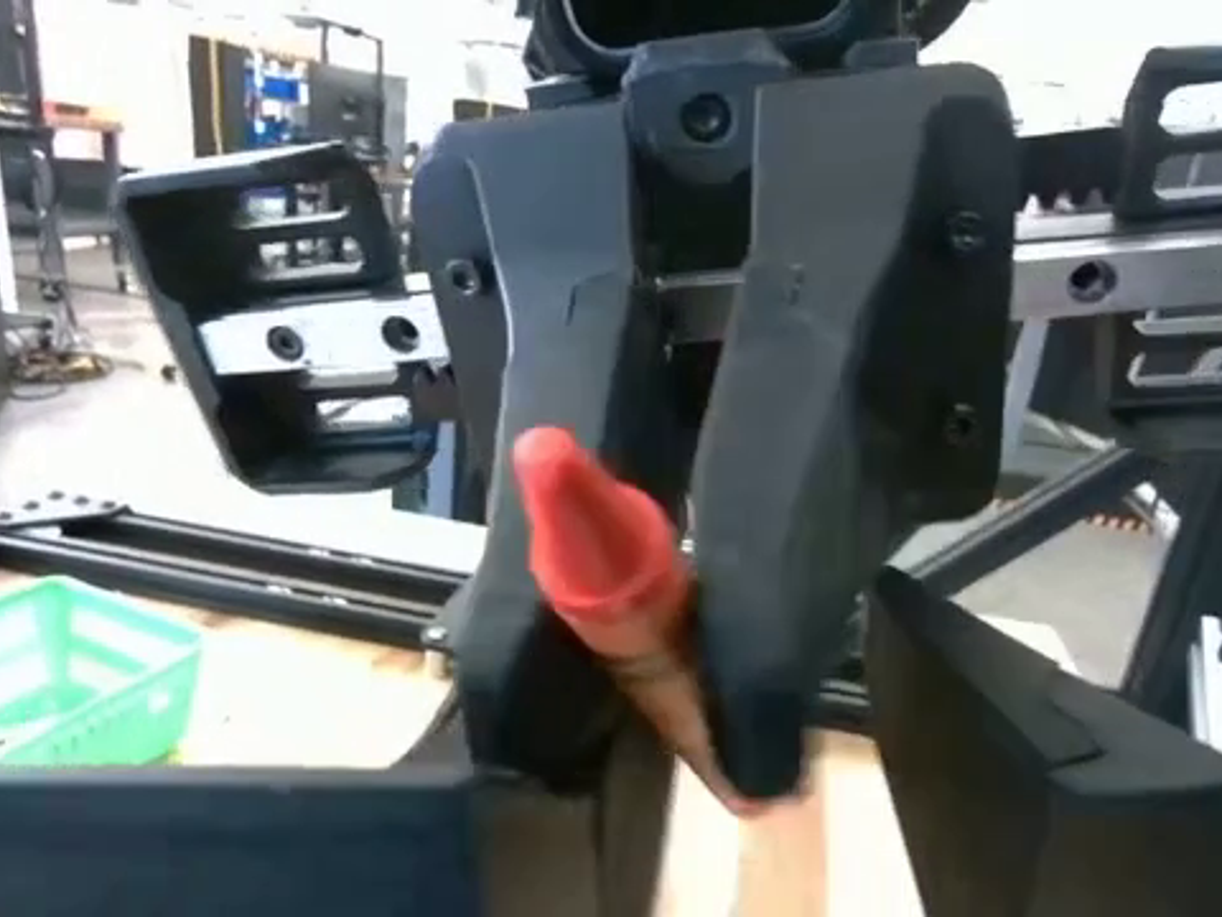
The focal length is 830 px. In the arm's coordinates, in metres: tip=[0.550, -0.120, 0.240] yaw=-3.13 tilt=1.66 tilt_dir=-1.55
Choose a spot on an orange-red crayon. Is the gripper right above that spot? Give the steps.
Orange-red crayon: pixel (604, 559)
Spot straight below the gripper: (779, 609)
Gap right in the image ≈ -0.021 m
Gap up in the image ≈ -0.047 m, after correcting for the viewing angle (in raw pixels, the point is above the landing spot)
Image right, in the arm's axes = (cos(yaw), sin(yaw)) = (cos(-3.13), sin(-3.13)) = (-1.000, -0.012)
Image up, in the arm's axes = (-sin(yaw), cos(yaw)) = (0.012, -1.000)
Move = gap right * image right + gap up * image up = -0.021 * (-1.000, -0.012) + (-0.047) * (0.012, -1.000) = (0.020, 0.047) m
Target = tip + move = (0.550, -0.120) + (0.020, 0.047) = (0.570, -0.073) m
Distance to move = sqrt(0.020^2 + 0.047^2) = 0.051 m
Lined up (within 0.02 m)? 0.051 >= 0.02, so no
